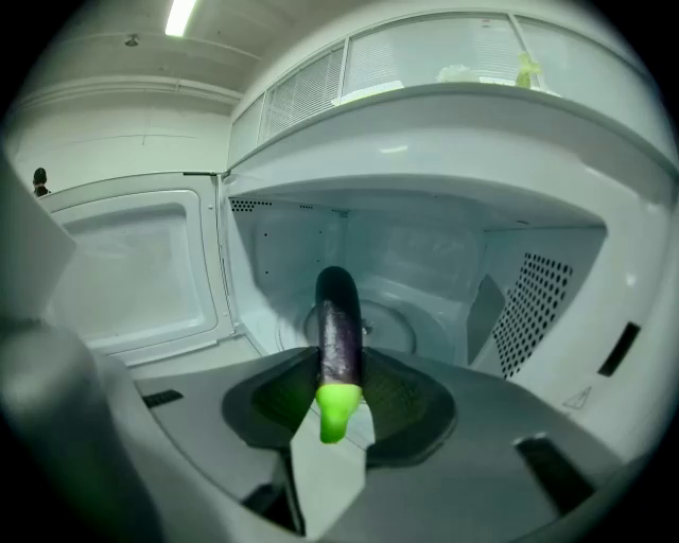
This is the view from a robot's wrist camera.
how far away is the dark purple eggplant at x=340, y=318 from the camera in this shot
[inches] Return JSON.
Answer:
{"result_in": 4.6}
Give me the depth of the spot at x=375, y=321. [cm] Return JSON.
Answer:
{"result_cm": 24.9}
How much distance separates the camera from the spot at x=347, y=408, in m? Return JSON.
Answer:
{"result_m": 0.085}
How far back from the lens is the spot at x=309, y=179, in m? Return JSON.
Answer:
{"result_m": 0.077}
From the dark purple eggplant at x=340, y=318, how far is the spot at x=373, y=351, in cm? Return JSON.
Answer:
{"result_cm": 3.5}
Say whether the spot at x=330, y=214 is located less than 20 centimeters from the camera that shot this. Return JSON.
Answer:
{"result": false}
